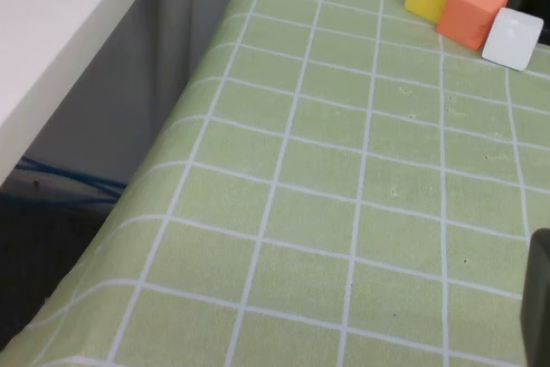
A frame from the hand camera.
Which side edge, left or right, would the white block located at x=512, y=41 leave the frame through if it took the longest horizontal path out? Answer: left
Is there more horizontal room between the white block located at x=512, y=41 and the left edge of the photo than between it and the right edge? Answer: yes
